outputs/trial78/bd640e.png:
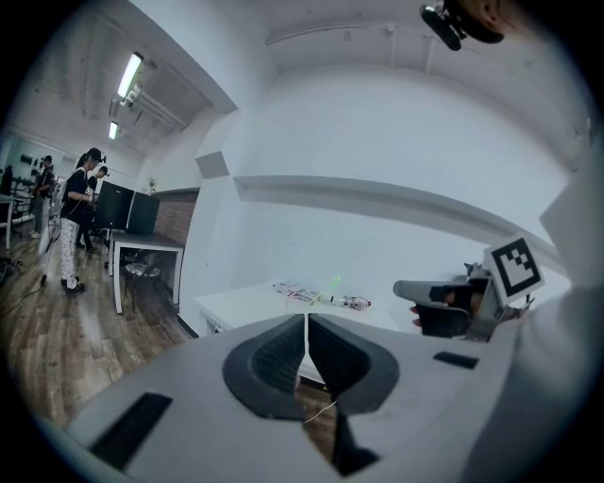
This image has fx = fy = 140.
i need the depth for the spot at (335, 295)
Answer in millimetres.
798
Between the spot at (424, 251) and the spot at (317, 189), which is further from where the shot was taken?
spot at (317, 189)
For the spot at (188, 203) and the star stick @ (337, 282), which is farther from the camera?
spot at (188, 203)
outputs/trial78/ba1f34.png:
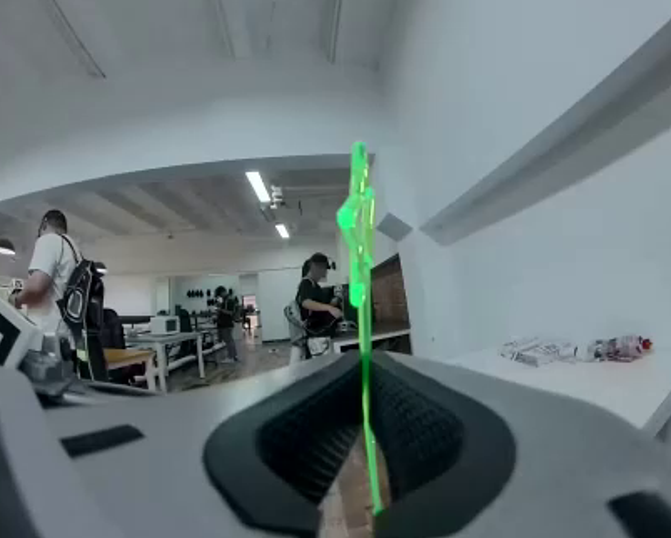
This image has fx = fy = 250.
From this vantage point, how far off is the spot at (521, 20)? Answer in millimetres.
436
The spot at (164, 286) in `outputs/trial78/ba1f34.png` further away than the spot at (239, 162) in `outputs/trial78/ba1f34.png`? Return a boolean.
True
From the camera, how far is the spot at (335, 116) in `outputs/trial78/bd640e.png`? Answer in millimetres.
833
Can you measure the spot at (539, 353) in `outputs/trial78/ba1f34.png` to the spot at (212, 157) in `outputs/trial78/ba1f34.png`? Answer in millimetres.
2179
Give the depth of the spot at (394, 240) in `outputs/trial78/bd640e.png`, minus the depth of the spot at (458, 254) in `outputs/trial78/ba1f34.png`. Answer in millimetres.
-640
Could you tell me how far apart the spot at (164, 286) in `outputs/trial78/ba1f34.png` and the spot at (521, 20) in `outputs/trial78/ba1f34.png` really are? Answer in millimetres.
7358
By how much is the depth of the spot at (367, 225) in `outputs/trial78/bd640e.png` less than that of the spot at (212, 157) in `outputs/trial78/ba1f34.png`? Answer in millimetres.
822
